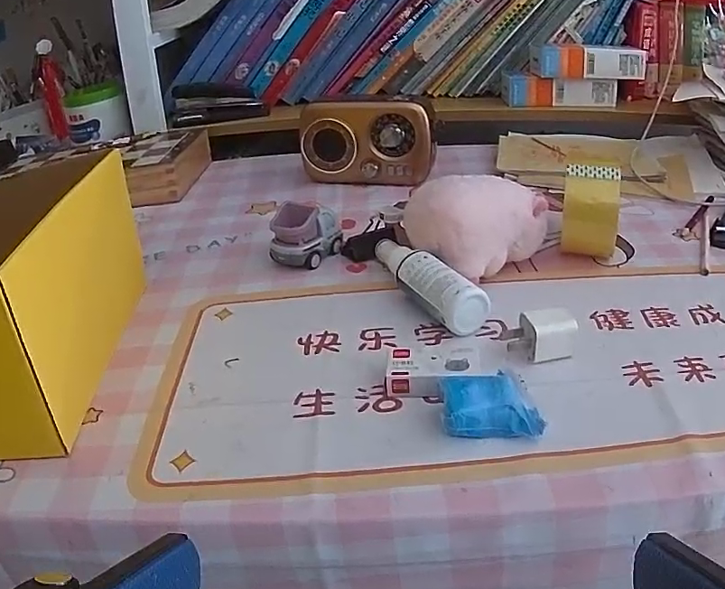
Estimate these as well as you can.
i need the depth for the blue packet located at x=491, y=409
(Unit: cm) Reply in plain English.
=> The camera is 34.6 centimetres from the blue packet located at x=491, y=409.
The blue packet located at x=491, y=409 from the surface at x=618, y=88, distance (cm)? Reply in plain English.
=> Around 65.7 centimetres.
So is the bench located at x=440, y=502 further from the camera than 10 centimetres, would you say?
=> Yes
distance from camera to the surface at x=85, y=313 (cm)? Reply in plain English.
=> I'd estimate 40.9 centimetres.
